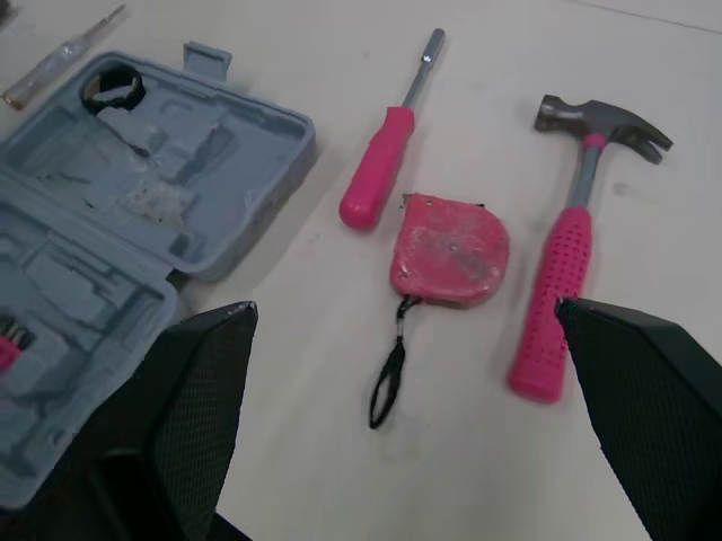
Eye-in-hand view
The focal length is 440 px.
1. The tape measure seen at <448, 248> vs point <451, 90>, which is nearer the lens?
The tape measure seen at <448, 248>
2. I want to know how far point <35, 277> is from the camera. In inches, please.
9.9 in
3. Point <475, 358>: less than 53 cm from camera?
Yes
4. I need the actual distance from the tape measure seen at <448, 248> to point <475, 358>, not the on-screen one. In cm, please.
5.9 cm
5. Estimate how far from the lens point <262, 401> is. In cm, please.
22.3 cm
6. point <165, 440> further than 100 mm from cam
No
